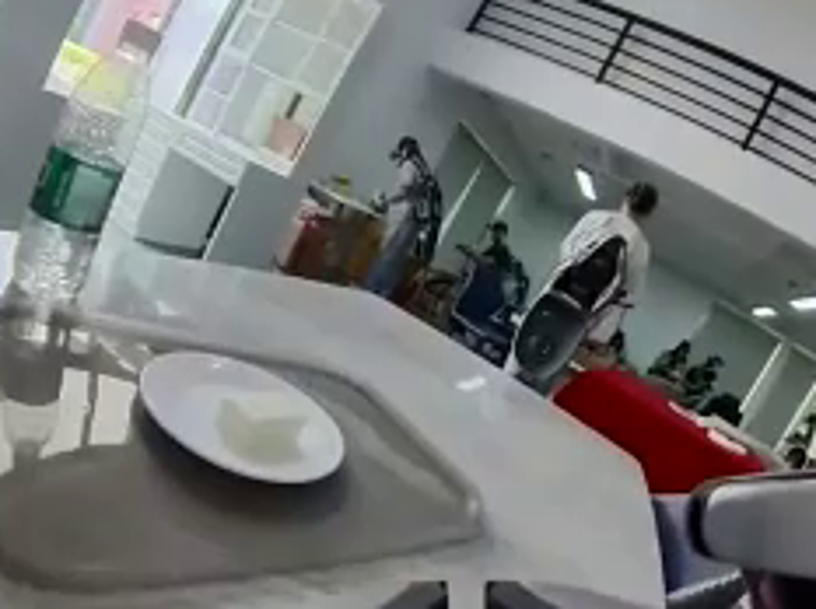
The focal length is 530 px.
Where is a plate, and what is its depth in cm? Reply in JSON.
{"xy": [194, 407], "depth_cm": 34.2}
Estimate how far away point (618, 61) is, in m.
4.679
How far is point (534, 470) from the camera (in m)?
0.608
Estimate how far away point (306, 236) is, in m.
3.803
